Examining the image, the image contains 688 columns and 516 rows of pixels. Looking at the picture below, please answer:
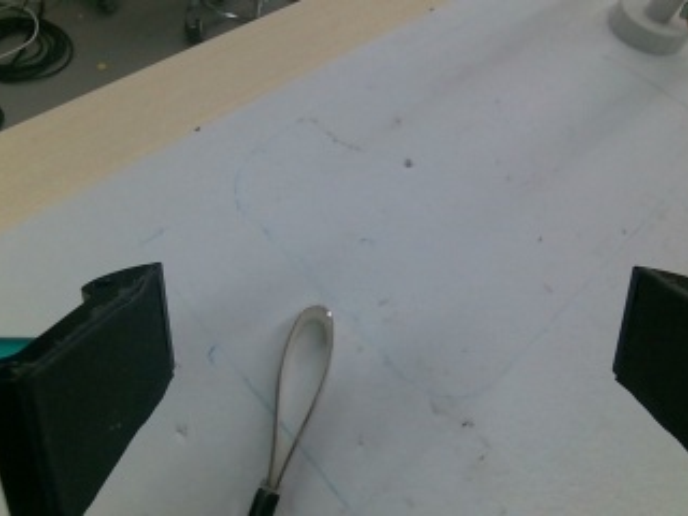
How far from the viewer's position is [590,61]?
13.00 inches

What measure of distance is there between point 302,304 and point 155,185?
0.337ft

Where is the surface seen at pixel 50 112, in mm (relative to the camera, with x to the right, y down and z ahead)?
(-182, -90, 289)

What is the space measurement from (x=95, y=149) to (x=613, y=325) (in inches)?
11.93

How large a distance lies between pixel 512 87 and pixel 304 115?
14.2cm

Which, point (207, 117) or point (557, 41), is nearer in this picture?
point (207, 117)

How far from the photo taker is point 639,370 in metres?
0.09

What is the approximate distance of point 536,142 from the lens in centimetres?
28.6

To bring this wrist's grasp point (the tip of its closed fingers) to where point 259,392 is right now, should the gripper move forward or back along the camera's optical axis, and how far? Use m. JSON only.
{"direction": "forward", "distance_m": 0.088}

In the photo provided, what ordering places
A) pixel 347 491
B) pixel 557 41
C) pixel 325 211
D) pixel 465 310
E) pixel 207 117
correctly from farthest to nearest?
pixel 557 41, pixel 207 117, pixel 325 211, pixel 465 310, pixel 347 491

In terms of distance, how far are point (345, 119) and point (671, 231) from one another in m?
0.20

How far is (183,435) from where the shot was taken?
0.19 m

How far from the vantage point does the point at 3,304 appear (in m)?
0.21

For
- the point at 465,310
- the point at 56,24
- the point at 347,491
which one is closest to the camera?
the point at 347,491

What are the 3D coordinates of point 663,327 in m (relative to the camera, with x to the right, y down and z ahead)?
(0.058, 0.013, 0.084)

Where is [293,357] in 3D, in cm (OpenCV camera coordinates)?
(-2.2, 4.5, 20.9)

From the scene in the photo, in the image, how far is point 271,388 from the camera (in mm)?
203

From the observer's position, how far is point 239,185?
251 mm

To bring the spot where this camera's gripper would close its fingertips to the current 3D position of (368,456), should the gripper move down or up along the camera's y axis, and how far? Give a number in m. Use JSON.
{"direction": "down", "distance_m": 0.075}

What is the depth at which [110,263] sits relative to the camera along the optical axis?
223 millimetres

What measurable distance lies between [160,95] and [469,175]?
0.20 m

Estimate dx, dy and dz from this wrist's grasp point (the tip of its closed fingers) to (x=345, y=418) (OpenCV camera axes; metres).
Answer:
(-0.010, 0.061, 0.086)

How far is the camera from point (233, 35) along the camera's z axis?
13.27 inches

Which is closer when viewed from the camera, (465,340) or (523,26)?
(465,340)

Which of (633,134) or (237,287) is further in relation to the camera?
(633,134)

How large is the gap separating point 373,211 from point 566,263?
4.19 inches

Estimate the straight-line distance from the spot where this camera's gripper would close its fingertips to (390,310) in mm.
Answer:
113
